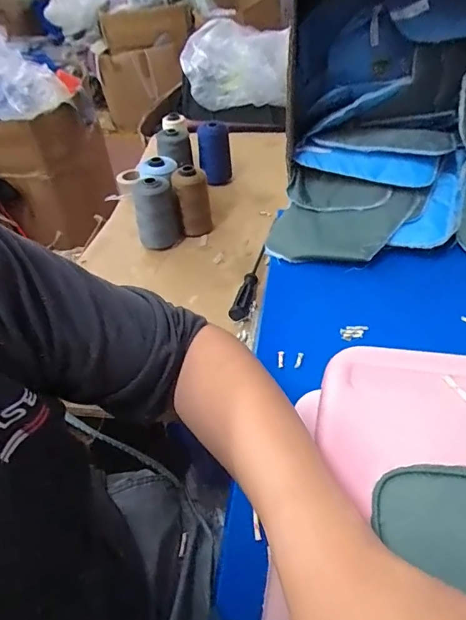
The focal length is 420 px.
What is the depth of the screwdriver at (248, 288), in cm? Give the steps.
Opposite edges: (264, 245), (231, 319)
Physical size parallel to the image plane ≈ 12.7 cm
Apparent size = √((264 − 231)² + (319 − 245)²) = 81 px
Depth = focal length × physical size / apparent size = 420 × 12.7 / 81 = 65.9 cm
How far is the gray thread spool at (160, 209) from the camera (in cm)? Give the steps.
Opposite edges: (150, 177), (164, 250)
Physical size parallel to the image plane ≈ 12.7 cm
Apparent size = √((164 − 150)² + (250 − 177)²) = 74 px
Depth = focal length × physical size / apparent size = 420 × 12.7 / 74 = 72.1 cm
